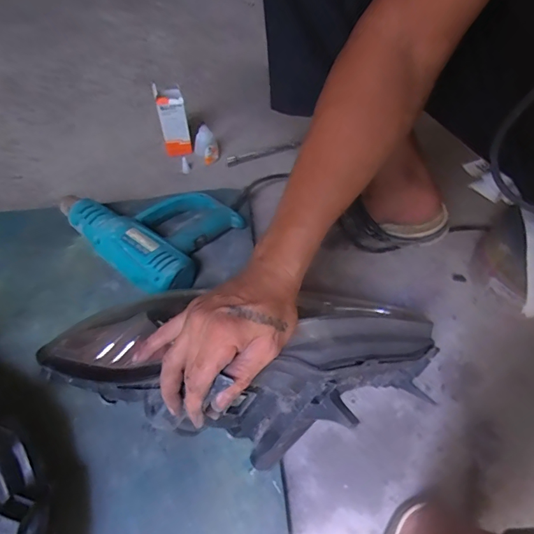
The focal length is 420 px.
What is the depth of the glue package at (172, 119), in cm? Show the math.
Endpoints: (166, 89), (182, 156)
True span ≈ 12.5 cm
Span in pixels = √((182 − 166)² + (156 − 89)²) = 69 px
Depth = focal length × true span / span in pixels = 420 × 12.5 / 69 = 76.1 cm
